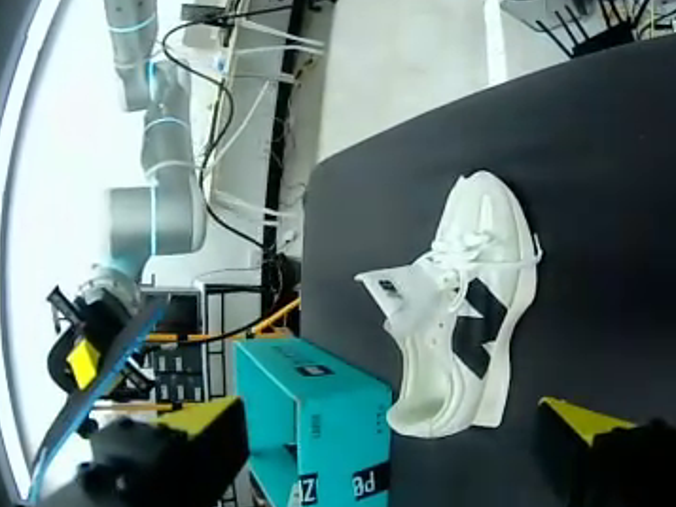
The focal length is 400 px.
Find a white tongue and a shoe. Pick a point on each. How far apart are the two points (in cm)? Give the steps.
White tongue: at (408, 294), depth ≈ 34.7 cm
Shoe: at (455, 303), depth ≈ 37.2 cm
Offset across the image ≈ 4.8 cm
Depth offset = 37.2 − 34.7 = 2.5 cm
Total distance = √(offset across the image² + depth offset²) = √(4.8² + 2.5²) = 5.4 cm
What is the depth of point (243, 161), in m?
3.259
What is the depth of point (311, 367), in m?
0.670
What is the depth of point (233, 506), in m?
3.165
